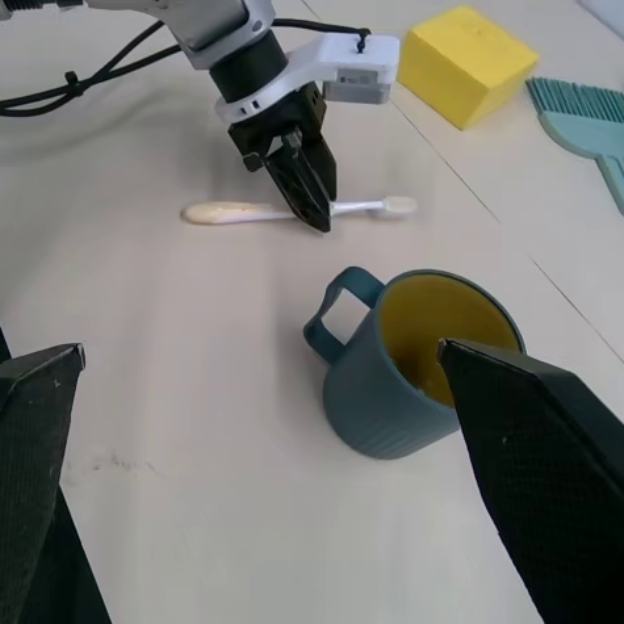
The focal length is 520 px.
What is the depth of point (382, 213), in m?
0.423
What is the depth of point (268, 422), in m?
0.325
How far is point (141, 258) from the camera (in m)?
0.376
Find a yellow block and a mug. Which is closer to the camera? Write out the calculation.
Yellow block: pixel (464, 65), depth ≈ 48.1 cm
Mug: pixel (388, 402), depth ≈ 25.3 cm
Depths: 25.3 < 48.1
Answer: mug
